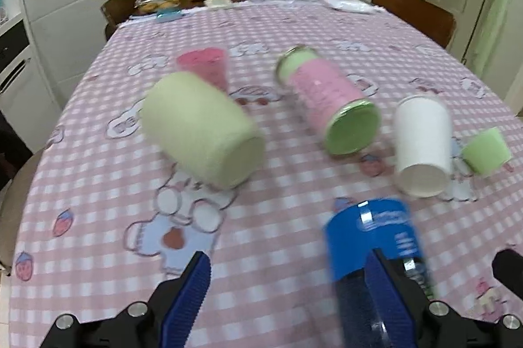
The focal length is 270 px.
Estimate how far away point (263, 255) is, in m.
0.208
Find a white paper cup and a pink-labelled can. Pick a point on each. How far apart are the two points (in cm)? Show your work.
White paper cup: pixel (422, 119), depth ≈ 24.0 cm
Pink-labelled can: pixel (339, 113), depth ≈ 23.4 cm
Offset in the image plane ≈ 8.7 cm
Depth offset = 24.0 − 23.4 = 0.6 cm
Total distance = √(offset in the image plane² + depth offset²) = √(8.7² + 0.6²) = 8.7 cm
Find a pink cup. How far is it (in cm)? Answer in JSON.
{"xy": [209, 63], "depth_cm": 26.5}
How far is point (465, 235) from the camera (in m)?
0.229
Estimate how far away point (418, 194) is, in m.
0.251
